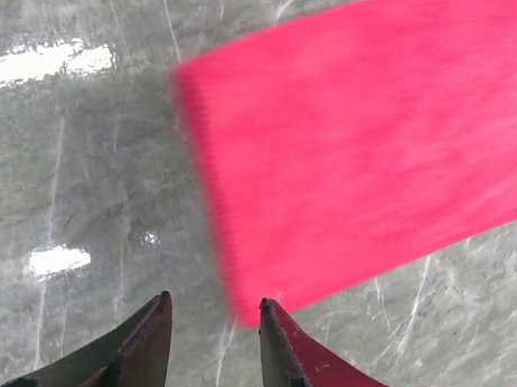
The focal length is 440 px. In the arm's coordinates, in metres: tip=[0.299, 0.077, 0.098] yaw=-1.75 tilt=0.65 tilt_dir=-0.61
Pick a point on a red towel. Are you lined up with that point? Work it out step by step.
Red towel: at (369, 133)
Spot straight below the gripper: (171, 240)
Gap right in the image ~ 0.111 m
Gap up in the image ~ 0.055 m
Image right, in the arm's axes = (cos(yaw), sin(yaw)) = (cos(-1.75), sin(-1.75)) = (-0.178, -0.984)
Image up, in the arm's axes = (-sin(yaw), cos(yaw)) = (0.984, -0.178)
Move = gap right * image right + gap up * image up = 0.111 * (-0.178, -0.984) + 0.055 * (0.984, -0.178) = (0.034, -0.119) m
Goal = tip + move = (0.299, 0.077) + (0.034, -0.119) = (0.333, -0.042) m
Distance to move = sqrt(0.034**2 + (-0.119)**2) = 0.124 m
Lined up (within 0.02 m)? 0.124 >= 0.02, so no
